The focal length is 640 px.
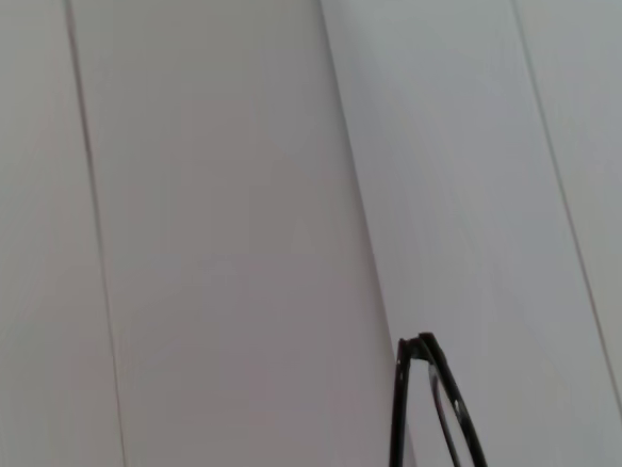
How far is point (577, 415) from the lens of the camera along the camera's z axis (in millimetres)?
544

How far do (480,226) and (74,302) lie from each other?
0.37 meters

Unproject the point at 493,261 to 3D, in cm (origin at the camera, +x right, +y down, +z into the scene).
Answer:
(16.5, 2.6, 58.1)

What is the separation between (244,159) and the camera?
0.61 m

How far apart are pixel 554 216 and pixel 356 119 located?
0.685 ft

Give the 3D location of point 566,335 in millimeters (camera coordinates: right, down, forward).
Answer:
(219, 87, 552)

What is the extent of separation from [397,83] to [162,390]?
360 millimetres

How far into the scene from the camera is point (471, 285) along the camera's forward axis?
587 mm

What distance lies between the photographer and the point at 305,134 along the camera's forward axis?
62.9 centimetres

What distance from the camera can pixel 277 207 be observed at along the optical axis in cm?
61.5

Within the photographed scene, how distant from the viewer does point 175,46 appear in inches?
24.13

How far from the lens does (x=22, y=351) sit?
1.835 feet

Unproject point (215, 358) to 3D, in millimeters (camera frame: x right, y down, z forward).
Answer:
(-86, 113, 585)

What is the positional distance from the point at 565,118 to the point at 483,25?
116 mm

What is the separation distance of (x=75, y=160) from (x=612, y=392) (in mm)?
505

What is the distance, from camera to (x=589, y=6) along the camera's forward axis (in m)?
0.56

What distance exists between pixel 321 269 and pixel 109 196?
0.671 feet

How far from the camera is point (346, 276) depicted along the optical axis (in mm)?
619
